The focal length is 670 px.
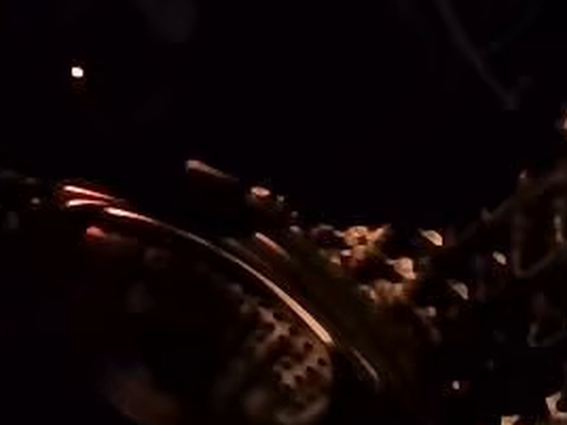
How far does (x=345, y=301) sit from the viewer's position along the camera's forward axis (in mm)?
507

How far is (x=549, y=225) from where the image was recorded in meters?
0.36

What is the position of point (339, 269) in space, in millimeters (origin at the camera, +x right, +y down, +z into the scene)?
(37, 40, 503)

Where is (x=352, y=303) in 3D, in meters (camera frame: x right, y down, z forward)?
(0.045, 0.064, 0.507)

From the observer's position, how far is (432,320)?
1.601ft

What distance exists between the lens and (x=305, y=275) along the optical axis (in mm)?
502

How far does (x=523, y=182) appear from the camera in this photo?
1.169 ft

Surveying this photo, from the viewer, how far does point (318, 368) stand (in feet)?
1.66

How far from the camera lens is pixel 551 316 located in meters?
0.38

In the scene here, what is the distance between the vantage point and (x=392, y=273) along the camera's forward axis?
50.3 cm

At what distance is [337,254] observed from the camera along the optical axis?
0.50 m
